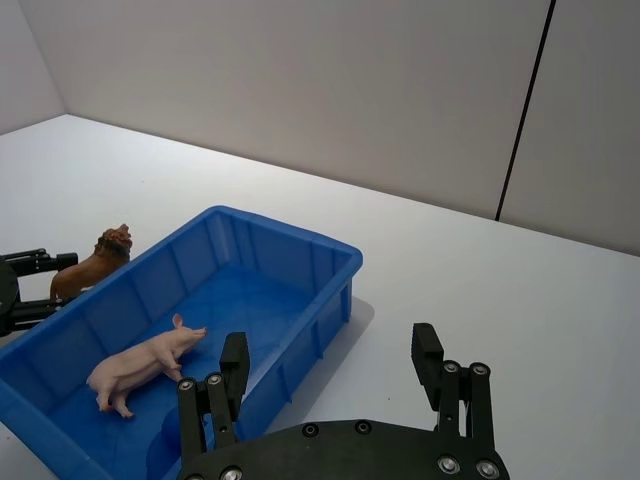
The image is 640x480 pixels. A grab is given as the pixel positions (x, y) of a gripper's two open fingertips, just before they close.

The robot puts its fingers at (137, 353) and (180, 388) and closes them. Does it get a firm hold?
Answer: Yes

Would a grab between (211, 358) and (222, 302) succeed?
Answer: No

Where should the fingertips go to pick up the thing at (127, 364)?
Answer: [[170, 386], [189, 323]]

